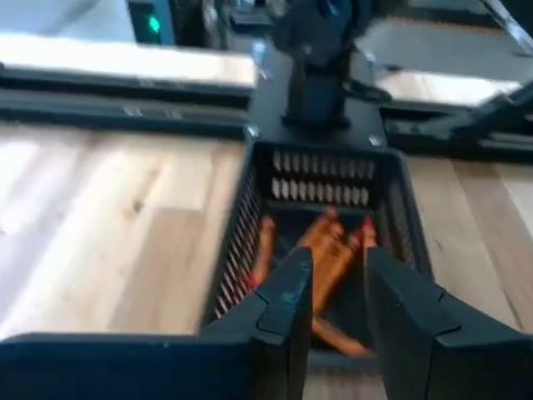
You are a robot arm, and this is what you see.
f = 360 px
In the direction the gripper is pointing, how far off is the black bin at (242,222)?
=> 0.105 m.
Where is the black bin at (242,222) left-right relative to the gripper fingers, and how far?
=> That's 0.051 m left.
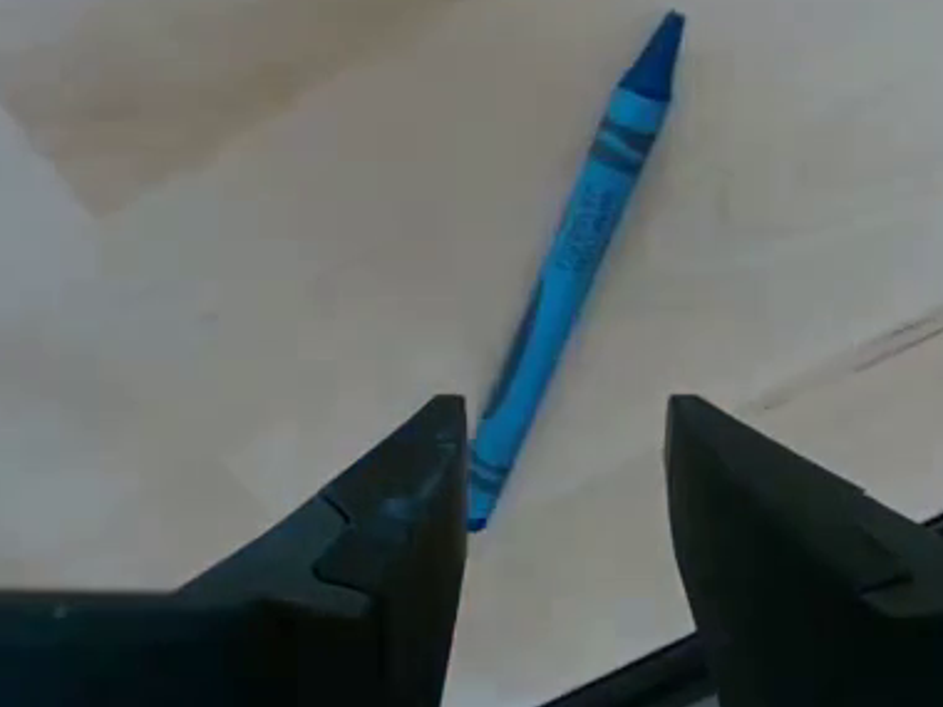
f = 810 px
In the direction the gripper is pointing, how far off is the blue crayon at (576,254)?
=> 0.027 m.
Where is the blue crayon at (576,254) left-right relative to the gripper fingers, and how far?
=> That's 0.002 m right.
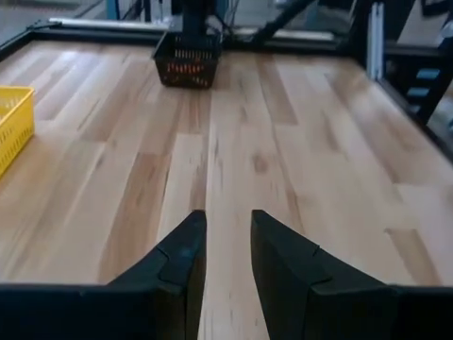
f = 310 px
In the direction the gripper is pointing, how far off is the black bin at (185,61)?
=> 0.428 m.
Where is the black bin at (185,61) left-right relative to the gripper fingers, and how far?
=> That's 0.040 m left.
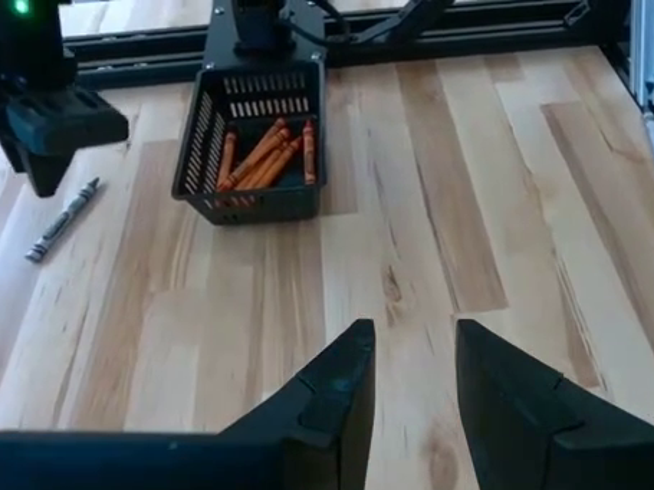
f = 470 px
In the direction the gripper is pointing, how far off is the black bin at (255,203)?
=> 0.251 m.
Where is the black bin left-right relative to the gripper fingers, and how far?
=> That's 0.103 m left.
